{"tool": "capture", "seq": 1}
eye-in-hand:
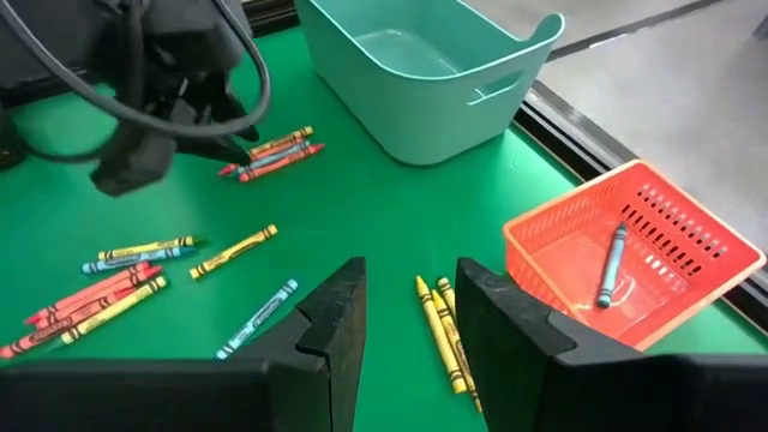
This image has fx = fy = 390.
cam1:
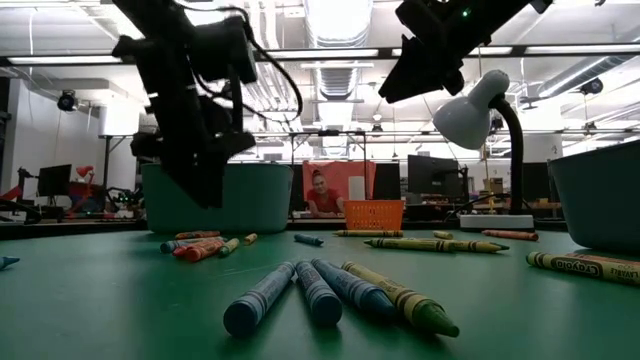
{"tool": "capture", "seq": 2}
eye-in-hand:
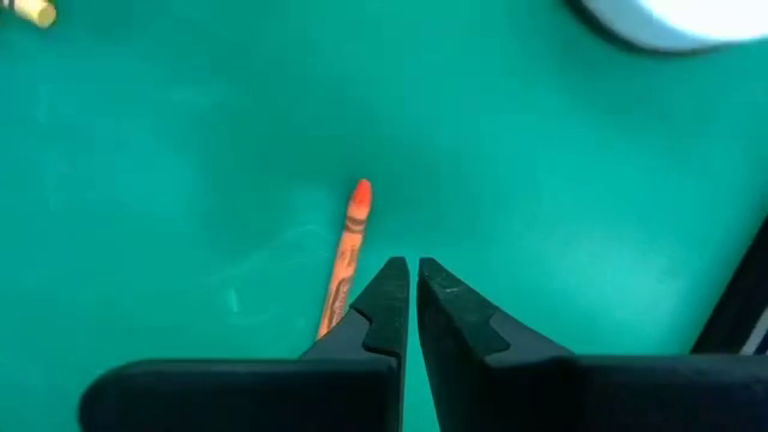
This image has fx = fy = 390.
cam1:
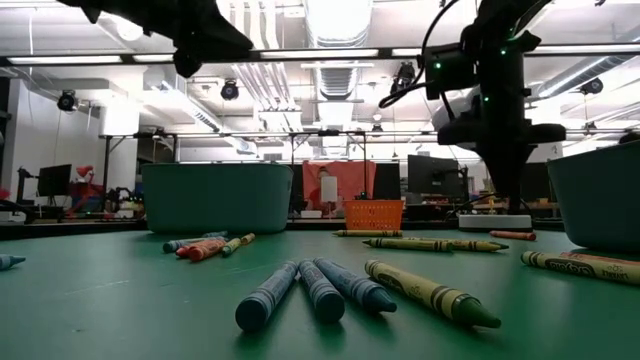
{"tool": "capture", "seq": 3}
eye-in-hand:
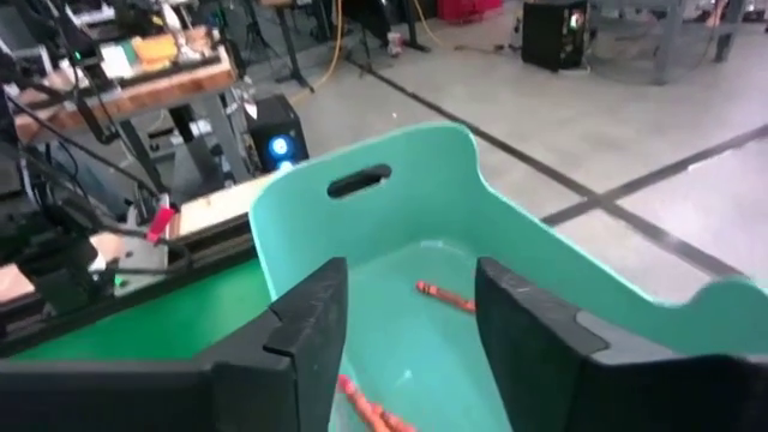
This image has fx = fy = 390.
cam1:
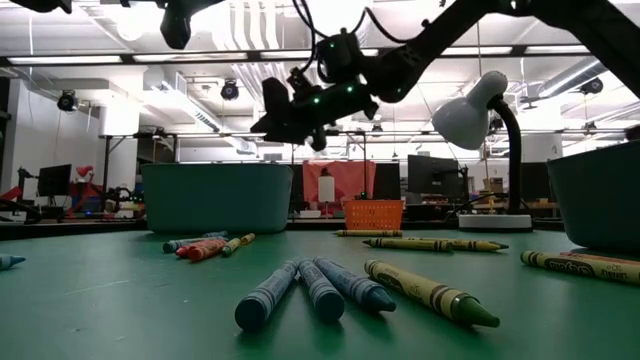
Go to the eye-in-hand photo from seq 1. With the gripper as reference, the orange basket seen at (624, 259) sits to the right.
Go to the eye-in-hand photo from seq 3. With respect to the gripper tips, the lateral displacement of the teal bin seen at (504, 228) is 9 centimeters to the right.
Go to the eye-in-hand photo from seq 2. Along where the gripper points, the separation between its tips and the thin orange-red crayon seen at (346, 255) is 5 centimeters.
